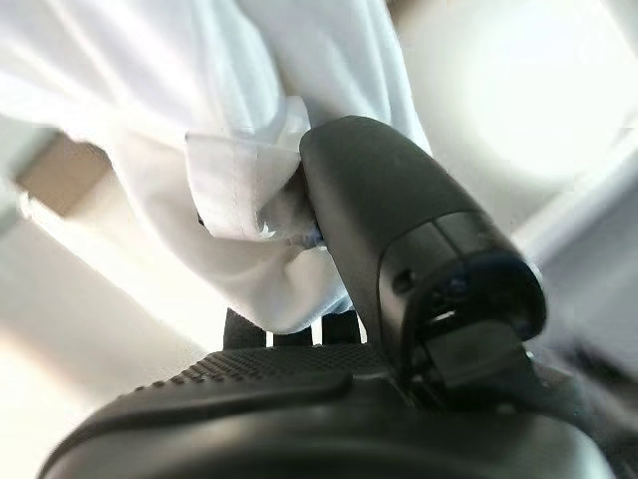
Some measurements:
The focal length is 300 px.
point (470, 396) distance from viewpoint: 1.8 inches
